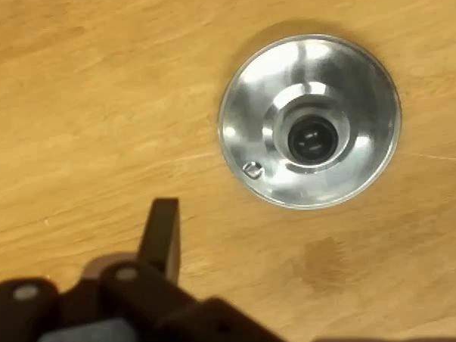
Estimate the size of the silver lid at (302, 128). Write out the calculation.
Real size ~ 9.4 cm
Edge pixels: (249, 187), (370, 55)
Size in the image = sqrt((370 - 249)**2 + (187 - 55)**2) = 179 px
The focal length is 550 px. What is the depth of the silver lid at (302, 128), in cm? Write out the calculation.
Depth = focal length * real size / size in the image = 550 * 9.4 / 179 = 28.9 cm
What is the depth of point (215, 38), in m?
0.288
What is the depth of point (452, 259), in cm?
33.1
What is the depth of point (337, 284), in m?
0.339
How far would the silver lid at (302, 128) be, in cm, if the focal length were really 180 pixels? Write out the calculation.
Depth = focal length * real size / size in the image = 180 * 9.4 / 179 = 9.5 cm
